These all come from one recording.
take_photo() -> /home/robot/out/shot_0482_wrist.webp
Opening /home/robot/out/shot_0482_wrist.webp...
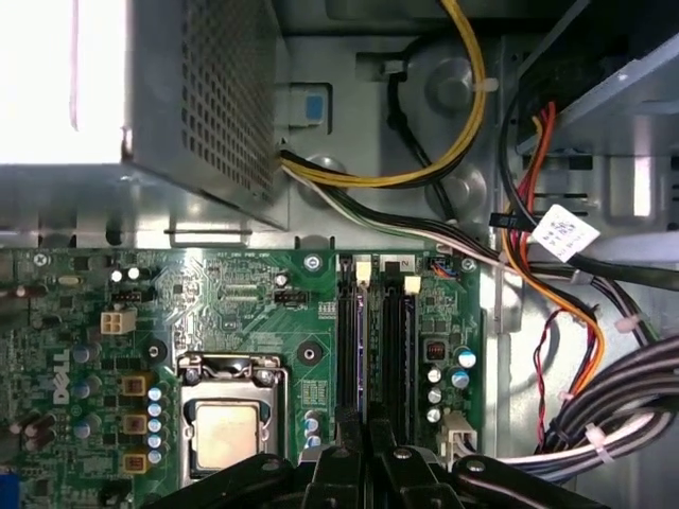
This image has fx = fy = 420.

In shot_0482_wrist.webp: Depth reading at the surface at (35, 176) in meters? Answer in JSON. {"result_m": 0.069}
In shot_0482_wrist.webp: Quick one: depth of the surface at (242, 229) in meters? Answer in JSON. {"result_m": 0.199}
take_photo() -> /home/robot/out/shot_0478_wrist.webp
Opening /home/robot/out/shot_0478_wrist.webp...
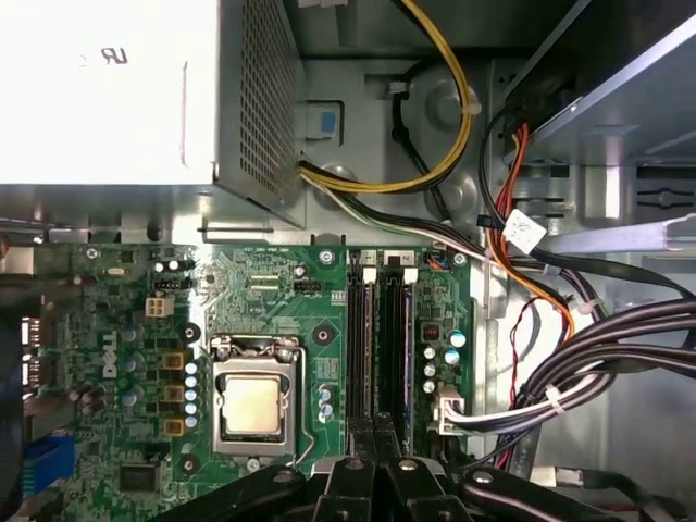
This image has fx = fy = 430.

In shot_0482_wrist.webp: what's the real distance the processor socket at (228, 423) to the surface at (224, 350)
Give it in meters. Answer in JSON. {"result_m": 0.033}
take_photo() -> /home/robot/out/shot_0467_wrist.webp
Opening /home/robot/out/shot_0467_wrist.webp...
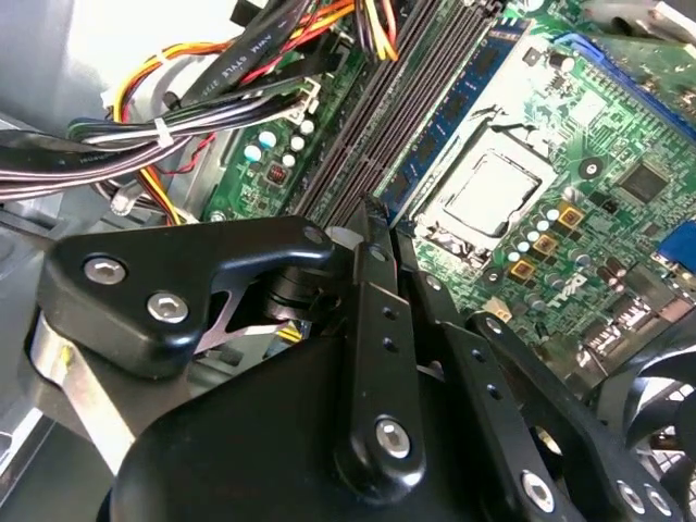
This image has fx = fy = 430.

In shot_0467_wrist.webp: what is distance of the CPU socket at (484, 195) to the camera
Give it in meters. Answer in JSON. {"result_m": 0.212}
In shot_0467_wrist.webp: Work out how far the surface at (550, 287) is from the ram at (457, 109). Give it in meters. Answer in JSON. {"result_m": 0.142}
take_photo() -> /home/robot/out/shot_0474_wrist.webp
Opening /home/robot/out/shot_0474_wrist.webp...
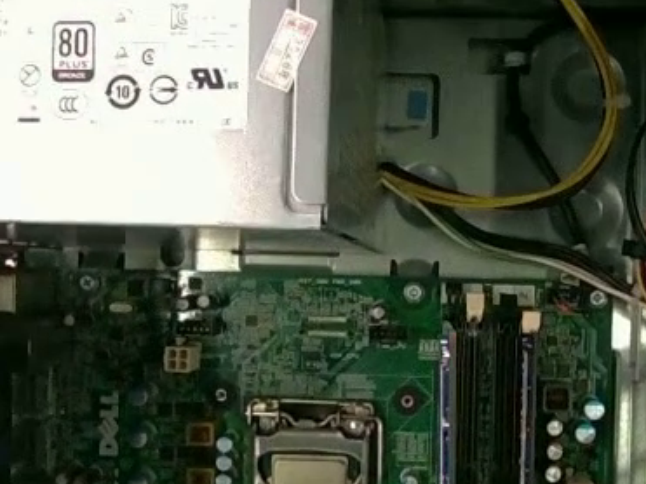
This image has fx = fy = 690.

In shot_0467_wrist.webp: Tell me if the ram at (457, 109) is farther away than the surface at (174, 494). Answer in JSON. {"result": true}
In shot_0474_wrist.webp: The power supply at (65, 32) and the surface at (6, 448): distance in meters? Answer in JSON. {"result_m": 0.155}
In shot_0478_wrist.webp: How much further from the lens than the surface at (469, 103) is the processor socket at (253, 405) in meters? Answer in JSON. {"result_m": 0.041}
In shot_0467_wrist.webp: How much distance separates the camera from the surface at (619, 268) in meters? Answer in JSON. {"result_m": 0.242}
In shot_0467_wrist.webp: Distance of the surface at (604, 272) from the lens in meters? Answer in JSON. {"result_m": 0.244}
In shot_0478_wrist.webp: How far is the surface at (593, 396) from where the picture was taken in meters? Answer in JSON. {"result_m": 0.165}
